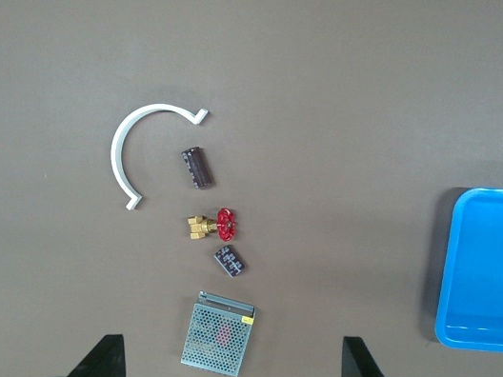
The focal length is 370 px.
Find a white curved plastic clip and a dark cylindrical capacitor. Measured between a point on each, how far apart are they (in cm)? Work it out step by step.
White curved plastic clip: pixel (125, 127), depth ≈ 57.5 cm
Dark cylindrical capacitor: pixel (192, 156), depth ≈ 57.1 cm
Offset across the image ≈ 11.7 cm
Depth offset = 57.5 − 57.1 = 0.4 cm
Straight-line distance = √(offset across the image² + depth offset²) = √(11.7² + 0.4²) = 11.7 cm
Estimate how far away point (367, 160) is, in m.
0.588
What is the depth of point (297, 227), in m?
0.608
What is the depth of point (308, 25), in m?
0.559
